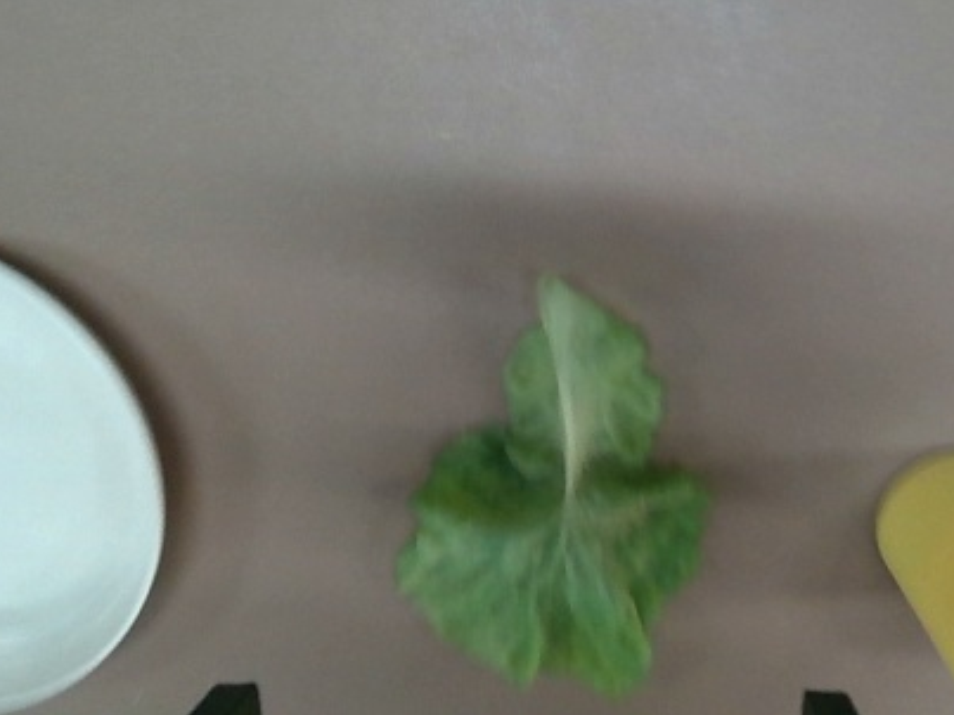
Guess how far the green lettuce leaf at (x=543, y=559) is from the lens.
Somewhere near 36.0 cm.
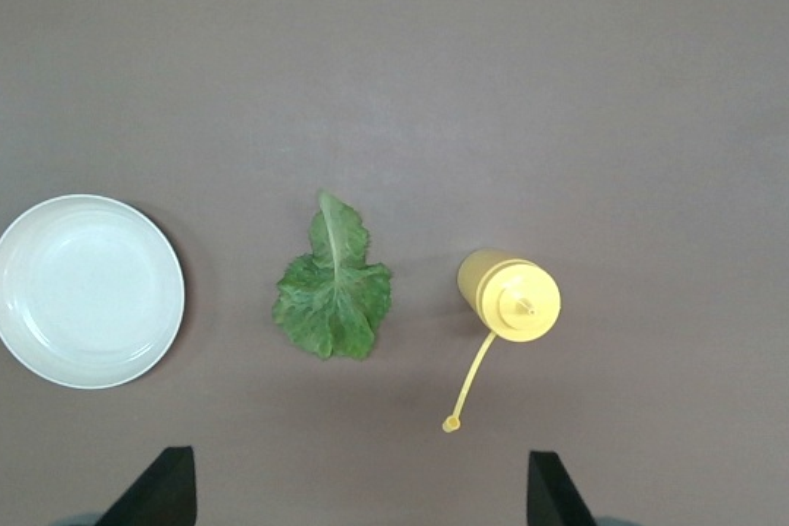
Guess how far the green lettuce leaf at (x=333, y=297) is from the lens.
Somewhere near 58.2 cm.
